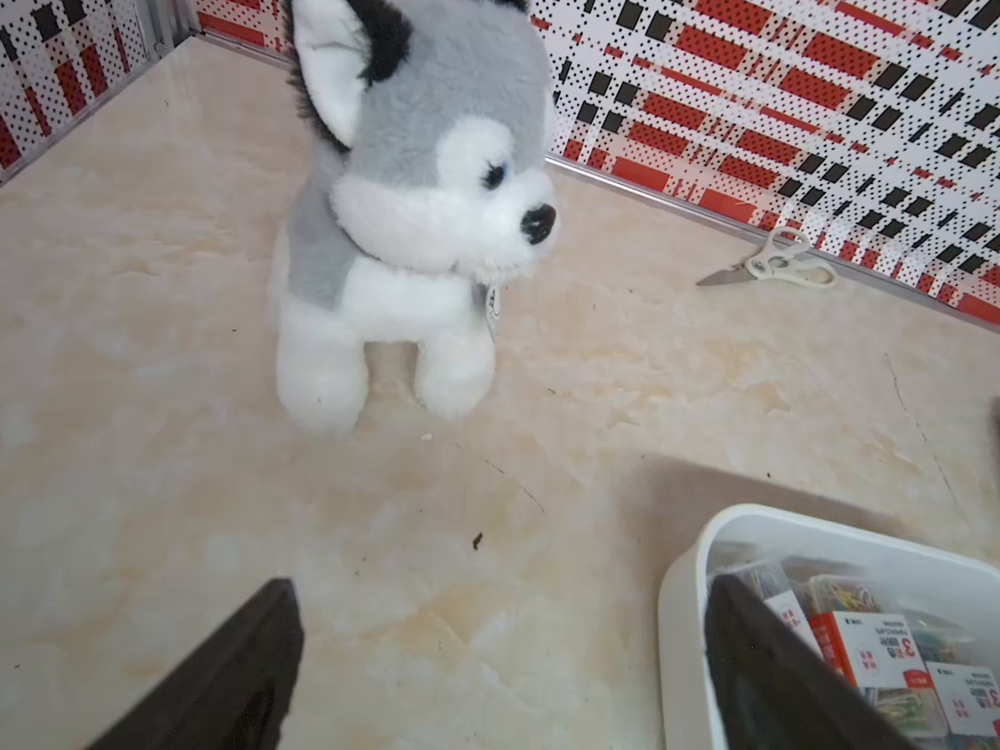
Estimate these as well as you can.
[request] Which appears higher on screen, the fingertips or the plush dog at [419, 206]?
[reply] The plush dog at [419, 206] is higher in the picture.
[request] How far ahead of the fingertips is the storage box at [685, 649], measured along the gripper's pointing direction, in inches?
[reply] 3.5 inches along the approach axis.
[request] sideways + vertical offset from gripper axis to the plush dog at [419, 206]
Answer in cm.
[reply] Shift 3.2 centimetres left and 3.7 centimetres up.
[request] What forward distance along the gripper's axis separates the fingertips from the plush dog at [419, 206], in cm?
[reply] Approximately 13.3 centimetres.
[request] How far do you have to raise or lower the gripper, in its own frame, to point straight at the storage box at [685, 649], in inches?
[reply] Shift 6.2 inches down.
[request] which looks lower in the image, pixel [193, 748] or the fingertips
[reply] Pixel [193, 748] is lower in the image.
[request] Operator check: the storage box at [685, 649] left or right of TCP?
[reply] Easy: right.
